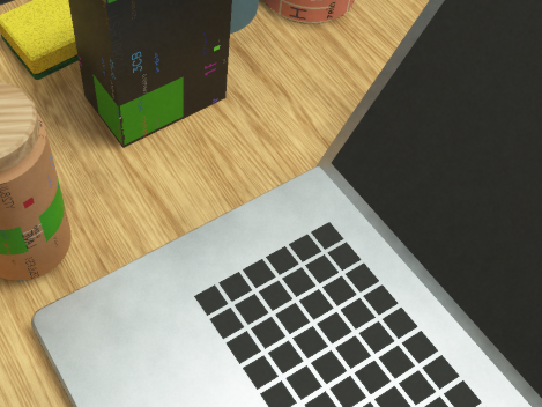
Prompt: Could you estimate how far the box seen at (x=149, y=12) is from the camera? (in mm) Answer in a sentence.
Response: By my estimate, the box seen at (x=149, y=12) is 460 millimeters from the camera.

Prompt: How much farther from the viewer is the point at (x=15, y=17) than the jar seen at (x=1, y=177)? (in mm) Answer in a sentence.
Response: Subtracting the depth of the jar seen at (x=1, y=177) from that of the point at (x=15, y=17) gives 200 millimeters.

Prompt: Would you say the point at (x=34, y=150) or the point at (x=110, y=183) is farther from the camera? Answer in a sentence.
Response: Of the point at (x=34, y=150) and the point at (x=110, y=183), the one farther from the camera is the point at (x=110, y=183).

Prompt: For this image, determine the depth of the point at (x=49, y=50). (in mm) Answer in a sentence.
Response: The point at (x=49, y=50) has a depth from the camera of 566 millimeters.

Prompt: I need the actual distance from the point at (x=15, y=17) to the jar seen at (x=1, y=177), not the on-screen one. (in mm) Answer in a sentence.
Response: The straight-line distance between the point at (x=15, y=17) and the jar seen at (x=1, y=177) is 254 millimeters.

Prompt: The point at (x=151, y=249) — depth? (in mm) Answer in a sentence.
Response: The depth of the point at (x=151, y=249) is 503 millimeters.

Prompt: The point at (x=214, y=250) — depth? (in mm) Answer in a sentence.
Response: The camera is separated from the point at (x=214, y=250) by 494 millimeters.

